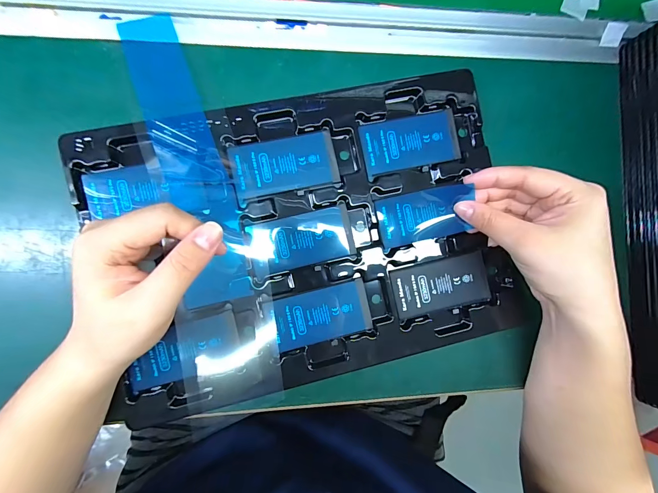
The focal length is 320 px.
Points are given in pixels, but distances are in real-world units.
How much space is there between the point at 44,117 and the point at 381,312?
0.305 metres

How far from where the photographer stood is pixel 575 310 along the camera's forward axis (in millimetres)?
219

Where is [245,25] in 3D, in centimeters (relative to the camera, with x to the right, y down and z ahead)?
(-7.0, -18.4, 26.8)

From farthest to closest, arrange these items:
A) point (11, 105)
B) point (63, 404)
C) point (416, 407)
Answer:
point (416, 407) > point (11, 105) > point (63, 404)

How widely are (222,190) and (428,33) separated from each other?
228 millimetres

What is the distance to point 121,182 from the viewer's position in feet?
0.807

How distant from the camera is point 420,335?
26.8 cm

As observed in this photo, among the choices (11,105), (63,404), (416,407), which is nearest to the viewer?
(63,404)

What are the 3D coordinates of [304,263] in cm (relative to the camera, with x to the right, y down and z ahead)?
(-2.1, 1.4, 26.7)

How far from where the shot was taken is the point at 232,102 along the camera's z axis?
25.3 cm

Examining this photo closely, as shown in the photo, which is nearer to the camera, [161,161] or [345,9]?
[161,161]

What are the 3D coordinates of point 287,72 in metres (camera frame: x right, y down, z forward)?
(-0.034, -0.144, 0.265)

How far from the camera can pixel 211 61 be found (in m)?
0.255

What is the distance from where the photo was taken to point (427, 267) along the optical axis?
10.91 inches

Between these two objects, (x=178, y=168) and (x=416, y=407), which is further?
(x=416, y=407)

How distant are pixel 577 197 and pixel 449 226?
0.285 feet

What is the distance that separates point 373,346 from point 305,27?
275 millimetres

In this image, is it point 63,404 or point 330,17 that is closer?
point 63,404

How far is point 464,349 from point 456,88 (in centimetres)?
22.5

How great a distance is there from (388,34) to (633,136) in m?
0.241

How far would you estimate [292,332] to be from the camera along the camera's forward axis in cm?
26.3

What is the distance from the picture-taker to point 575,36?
0.306m

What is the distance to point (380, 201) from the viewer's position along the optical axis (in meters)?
0.272
